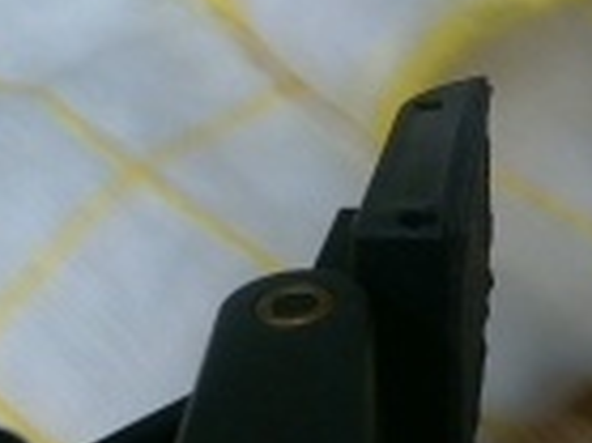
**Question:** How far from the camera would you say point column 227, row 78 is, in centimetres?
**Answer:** 16.6cm

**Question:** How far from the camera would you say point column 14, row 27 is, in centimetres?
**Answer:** 17.6cm

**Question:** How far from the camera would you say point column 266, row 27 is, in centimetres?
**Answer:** 16.6cm

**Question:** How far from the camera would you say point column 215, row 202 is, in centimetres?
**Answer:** 15.0cm

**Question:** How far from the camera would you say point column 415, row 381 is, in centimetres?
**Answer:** 7.6cm

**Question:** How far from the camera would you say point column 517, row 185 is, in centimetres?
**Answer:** 14.7cm

